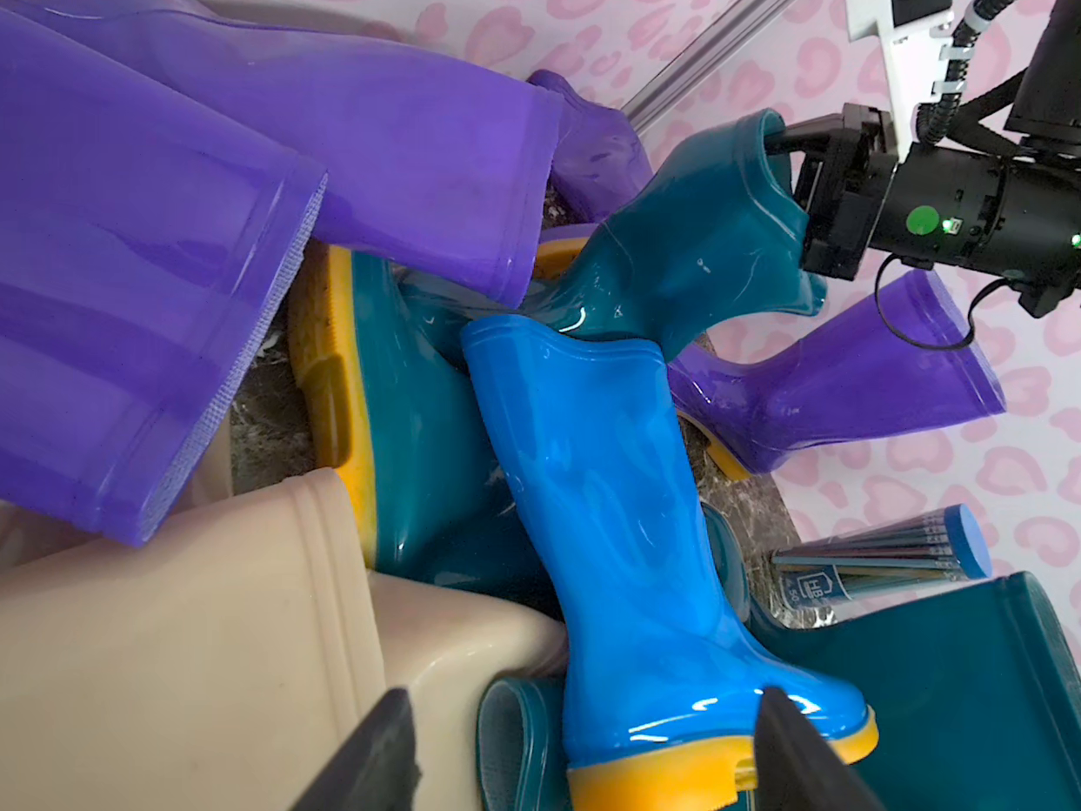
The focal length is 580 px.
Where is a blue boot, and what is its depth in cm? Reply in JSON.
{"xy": [668, 672], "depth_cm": 27.7}
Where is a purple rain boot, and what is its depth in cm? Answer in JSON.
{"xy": [848, 385], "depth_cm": 50.2}
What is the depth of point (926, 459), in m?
0.724
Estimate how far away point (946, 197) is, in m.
0.305
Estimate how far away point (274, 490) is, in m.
0.215
